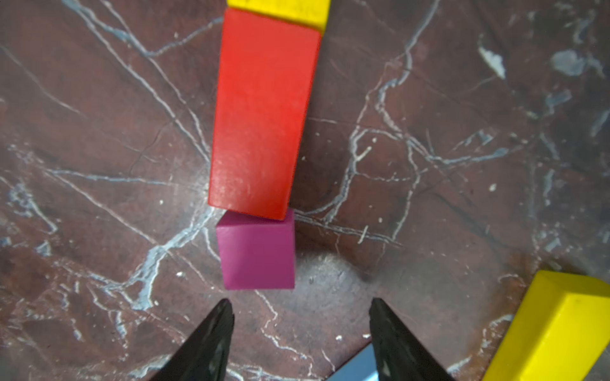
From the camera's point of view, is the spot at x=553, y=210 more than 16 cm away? no
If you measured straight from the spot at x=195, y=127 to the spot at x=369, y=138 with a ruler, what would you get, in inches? 2.8
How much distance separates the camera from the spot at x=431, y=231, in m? 0.100
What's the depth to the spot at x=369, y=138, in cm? 8.8
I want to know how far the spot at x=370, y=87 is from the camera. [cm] 8.2
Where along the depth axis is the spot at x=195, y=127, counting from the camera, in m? 0.087
